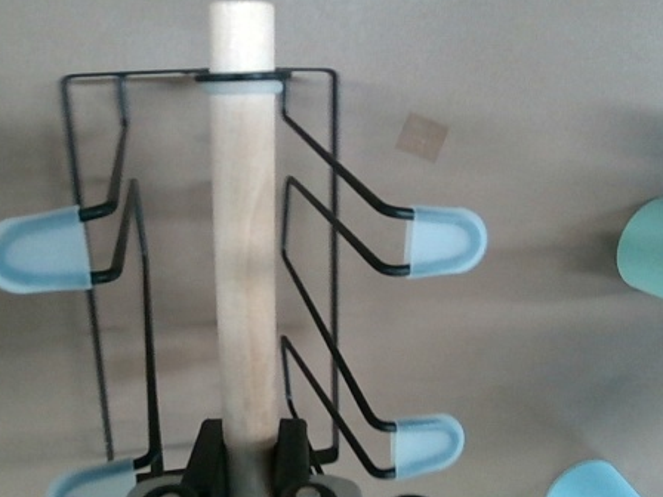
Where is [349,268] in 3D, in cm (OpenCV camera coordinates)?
(1.1, 1.3, 37.2)

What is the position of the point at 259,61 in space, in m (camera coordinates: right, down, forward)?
(-0.015, -0.040, 0.119)

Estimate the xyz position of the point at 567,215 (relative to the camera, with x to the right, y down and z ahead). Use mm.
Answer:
(165, -24, 415)

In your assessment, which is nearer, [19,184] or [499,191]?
[19,184]

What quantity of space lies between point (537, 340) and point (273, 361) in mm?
352

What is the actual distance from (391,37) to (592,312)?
26.6 centimetres

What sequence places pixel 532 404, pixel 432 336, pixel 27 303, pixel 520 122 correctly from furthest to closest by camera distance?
pixel 532 404 > pixel 432 336 > pixel 520 122 > pixel 27 303

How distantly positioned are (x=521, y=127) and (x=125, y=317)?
278mm

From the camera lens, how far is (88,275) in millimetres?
135

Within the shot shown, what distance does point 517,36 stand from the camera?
35.8cm

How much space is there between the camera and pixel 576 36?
0.371 m

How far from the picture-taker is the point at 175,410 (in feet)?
1.198

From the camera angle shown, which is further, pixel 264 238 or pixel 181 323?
pixel 181 323

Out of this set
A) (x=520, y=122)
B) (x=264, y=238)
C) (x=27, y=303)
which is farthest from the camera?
(x=520, y=122)

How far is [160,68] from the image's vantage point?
299mm

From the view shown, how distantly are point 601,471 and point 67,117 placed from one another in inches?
19.18

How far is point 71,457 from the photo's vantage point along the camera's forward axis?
357mm

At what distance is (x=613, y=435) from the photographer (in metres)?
0.506

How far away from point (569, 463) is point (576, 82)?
0.316 metres

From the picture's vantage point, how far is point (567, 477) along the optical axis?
49.6cm

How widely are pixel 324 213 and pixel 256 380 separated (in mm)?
209

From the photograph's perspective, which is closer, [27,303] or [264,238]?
[264,238]

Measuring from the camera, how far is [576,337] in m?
0.456
